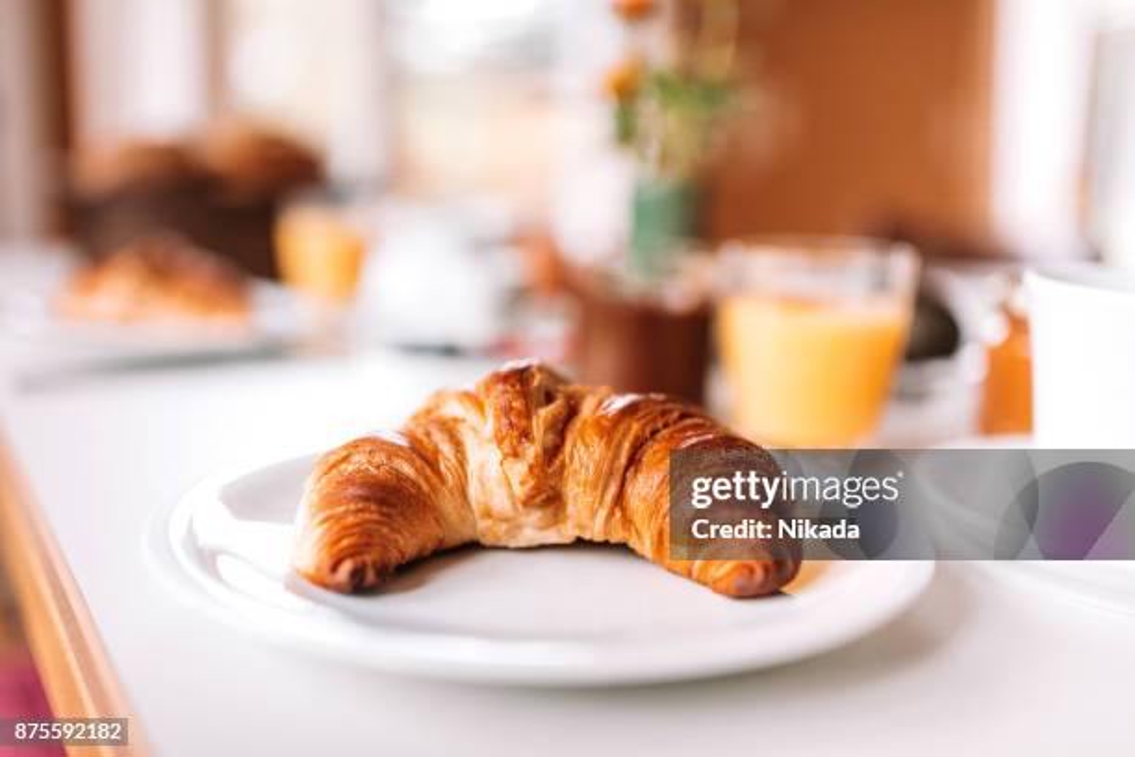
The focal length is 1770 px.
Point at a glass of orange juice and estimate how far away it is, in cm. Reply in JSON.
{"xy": [813, 334], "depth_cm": 70.9}
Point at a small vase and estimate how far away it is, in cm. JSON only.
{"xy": [663, 221], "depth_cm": 87.5}
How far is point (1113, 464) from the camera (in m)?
0.49
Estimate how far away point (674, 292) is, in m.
0.74
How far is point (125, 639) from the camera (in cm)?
44.7
